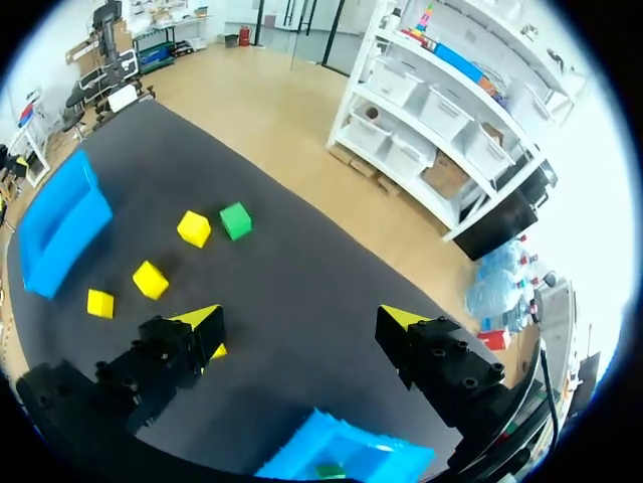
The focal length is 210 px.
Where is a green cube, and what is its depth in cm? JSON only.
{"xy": [235, 218], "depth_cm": 25.2}
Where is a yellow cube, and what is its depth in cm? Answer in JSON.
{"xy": [193, 228], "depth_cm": 23.4}
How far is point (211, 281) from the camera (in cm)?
23.7
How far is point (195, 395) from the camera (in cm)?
16.7
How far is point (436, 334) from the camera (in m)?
0.07
